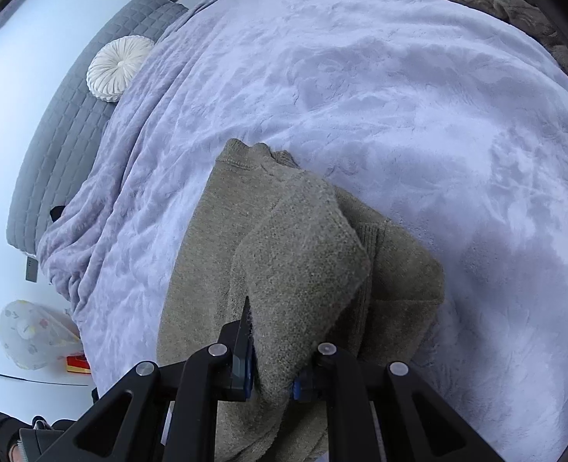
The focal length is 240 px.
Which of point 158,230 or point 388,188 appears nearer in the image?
point 388,188

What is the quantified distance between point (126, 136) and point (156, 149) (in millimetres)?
246

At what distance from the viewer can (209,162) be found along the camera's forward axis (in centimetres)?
29.6

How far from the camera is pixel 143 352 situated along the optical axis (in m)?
0.305

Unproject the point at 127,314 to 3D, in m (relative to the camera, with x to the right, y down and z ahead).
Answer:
(-0.296, 0.156, 0.363)

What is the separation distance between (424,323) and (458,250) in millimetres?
48

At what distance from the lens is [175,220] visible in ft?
1.082

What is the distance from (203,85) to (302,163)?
39.8cm

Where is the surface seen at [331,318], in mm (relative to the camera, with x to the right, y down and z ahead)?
(19, 34, 89)

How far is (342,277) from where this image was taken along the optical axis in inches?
3.61

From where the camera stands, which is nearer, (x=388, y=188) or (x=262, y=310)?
(x=262, y=310)

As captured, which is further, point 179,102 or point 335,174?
point 179,102

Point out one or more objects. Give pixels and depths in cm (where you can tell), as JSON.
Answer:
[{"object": "brown fuzzy throw", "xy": [508, 6]}, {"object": "round white pleated cushion", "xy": [119, 68], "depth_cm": 65.7}, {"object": "translucent patterned bag", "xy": [31, 334]}, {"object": "small red-and-yellow box", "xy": [79, 364]}]

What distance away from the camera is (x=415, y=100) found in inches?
6.32

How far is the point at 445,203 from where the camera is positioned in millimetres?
123

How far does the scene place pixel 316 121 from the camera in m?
0.198

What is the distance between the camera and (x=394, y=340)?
11.2 cm
